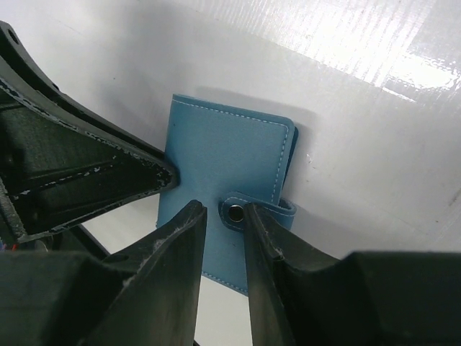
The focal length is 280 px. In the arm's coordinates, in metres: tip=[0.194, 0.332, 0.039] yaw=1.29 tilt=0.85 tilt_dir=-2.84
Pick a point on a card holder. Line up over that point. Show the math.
Card holder: at (231, 153)
Spot straight below the gripper: (227, 208)
Gap right in the image ≈ 0.001 m
Gap up in the image ≈ 0.029 m
Image right, in the arm's axes = (cos(yaw), sin(yaw)) = (cos(1.29), sin(1.29)) = (0.277, 0.961)
Image up, in the arm's axes = (-sin(yaw), cos(yaw)) = (-0.961, 0.277)
Move = gap right · image right + gap up · image up = 0.001 · (0.277, 0.961) + 0.029 · (-0.961, 0.277) = (-0.028, 0.009) m
Target = tip + move = (0.194, 0.332) + (-0.028, 0.009) = (0.166, 0.341) m
Length of the move = √((-0.028)² + 0.009²) = 0.029 m
Lined up already (within 0.02 m)? 0.029 ≥ 0.02, so no
